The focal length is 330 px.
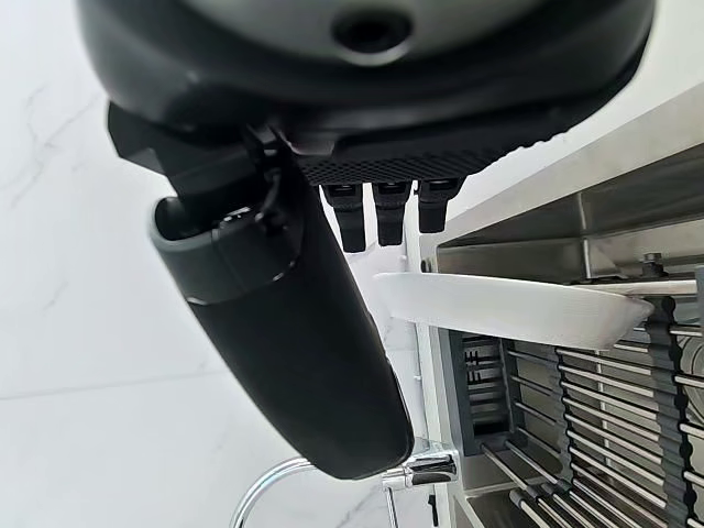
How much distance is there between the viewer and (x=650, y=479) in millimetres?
208

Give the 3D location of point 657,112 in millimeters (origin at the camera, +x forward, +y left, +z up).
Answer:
(125, -116, 62)

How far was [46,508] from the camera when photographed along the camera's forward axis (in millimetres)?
479

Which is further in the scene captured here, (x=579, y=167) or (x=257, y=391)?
(x=579, y=167)

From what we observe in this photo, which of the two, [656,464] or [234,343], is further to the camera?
[656,464]

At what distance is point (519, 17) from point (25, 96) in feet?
2.40

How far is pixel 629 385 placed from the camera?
0.733 ft

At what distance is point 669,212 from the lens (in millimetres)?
174

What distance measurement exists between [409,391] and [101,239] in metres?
0.54

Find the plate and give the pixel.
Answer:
(495, 308)

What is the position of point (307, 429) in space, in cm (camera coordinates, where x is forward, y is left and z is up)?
(7.3, 1.0, -3.4)

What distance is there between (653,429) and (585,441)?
6.9 cm

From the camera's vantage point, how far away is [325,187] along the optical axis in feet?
0.41

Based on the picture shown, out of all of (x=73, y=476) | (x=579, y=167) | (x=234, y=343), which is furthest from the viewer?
(x=73, y=476)

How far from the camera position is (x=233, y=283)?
5.5 centimetres

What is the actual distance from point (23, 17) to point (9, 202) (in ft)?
0.96

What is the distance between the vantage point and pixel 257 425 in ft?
1.73

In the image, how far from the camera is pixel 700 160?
0.12 meters
